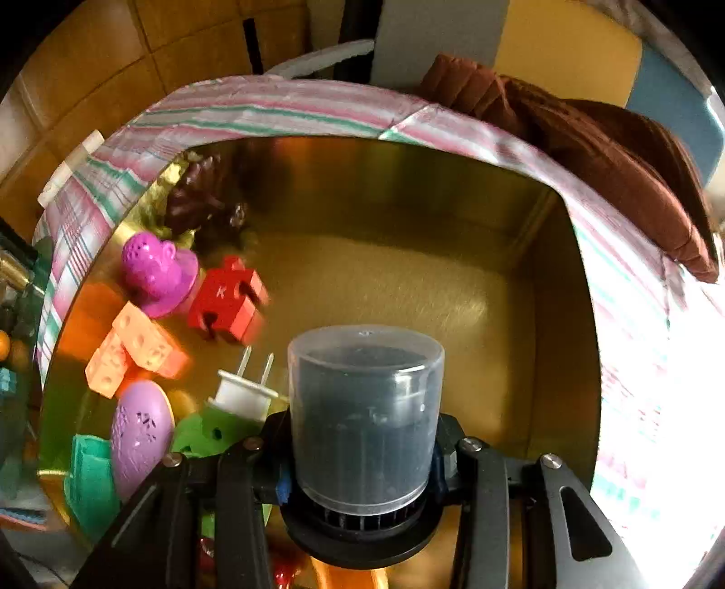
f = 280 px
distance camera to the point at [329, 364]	6.5 cm
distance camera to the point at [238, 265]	14.6 cm
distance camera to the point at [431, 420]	7.0 cm
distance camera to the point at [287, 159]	16.5 cm
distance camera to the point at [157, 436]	9.8 cm
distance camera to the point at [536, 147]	23.4 cm
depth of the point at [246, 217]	18.2 cm
